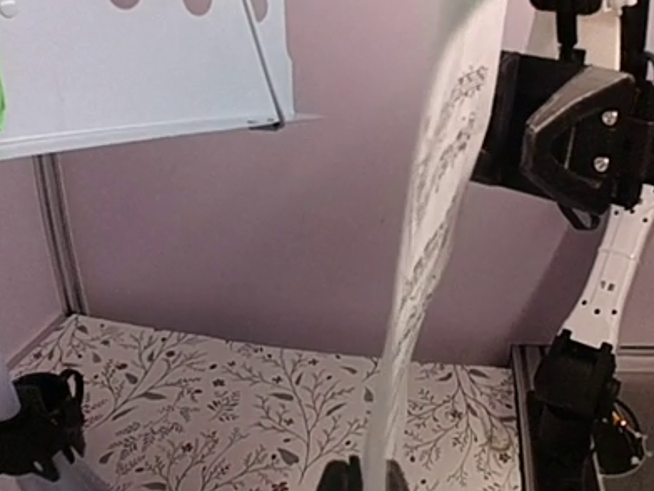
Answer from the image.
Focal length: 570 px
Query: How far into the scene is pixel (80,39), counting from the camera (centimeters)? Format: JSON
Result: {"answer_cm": 19.3}
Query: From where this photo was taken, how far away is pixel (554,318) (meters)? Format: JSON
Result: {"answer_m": 0.776}
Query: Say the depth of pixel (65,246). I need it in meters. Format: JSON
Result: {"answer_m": 0.897}
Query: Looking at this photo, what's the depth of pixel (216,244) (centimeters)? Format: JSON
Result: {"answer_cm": 83.9}
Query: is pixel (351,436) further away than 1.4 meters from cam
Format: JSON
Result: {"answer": false}
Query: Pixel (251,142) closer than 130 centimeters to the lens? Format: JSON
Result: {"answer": true}
